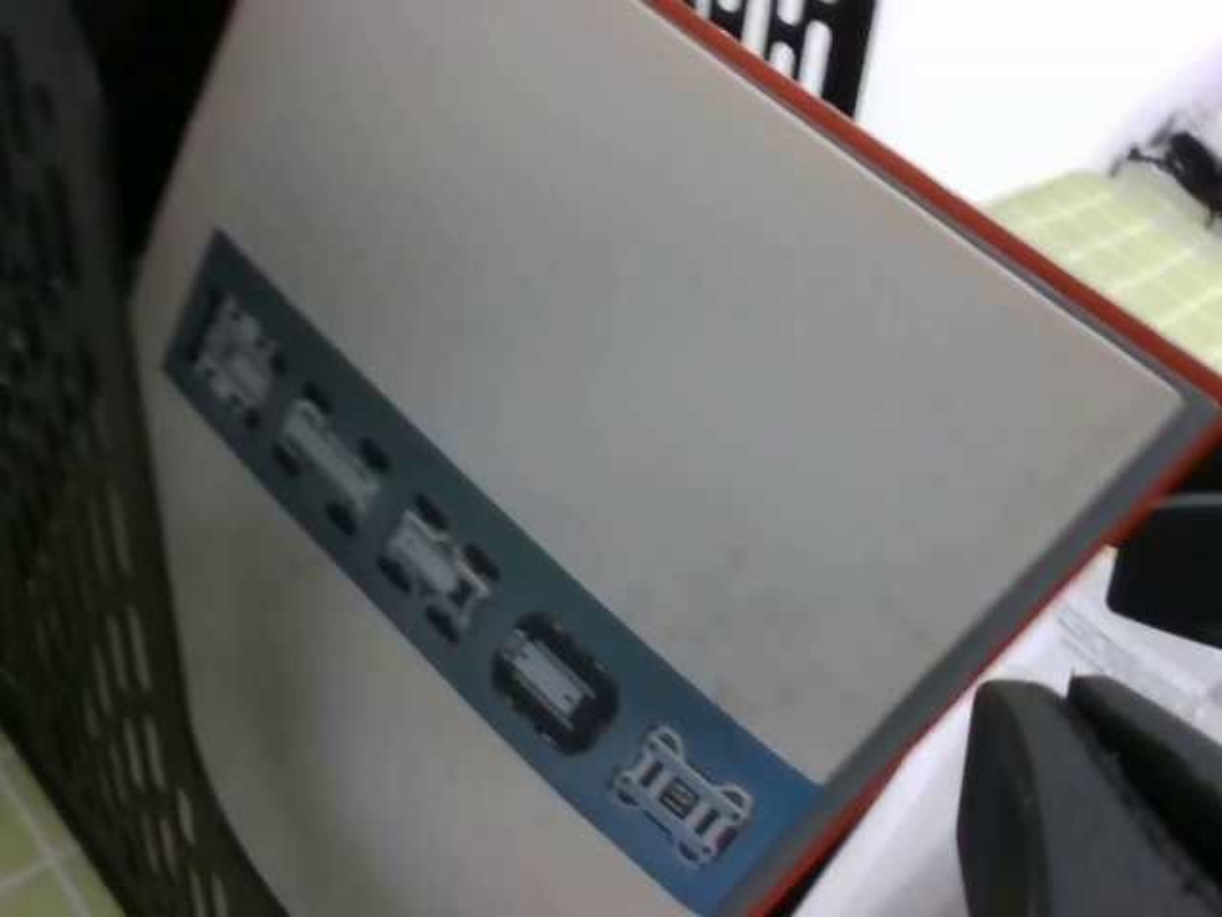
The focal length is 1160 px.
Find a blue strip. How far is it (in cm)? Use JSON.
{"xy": [625, 688], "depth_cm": 23.6}
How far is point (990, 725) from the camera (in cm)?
10.8
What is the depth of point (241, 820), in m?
0.311
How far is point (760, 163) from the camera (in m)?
0.205
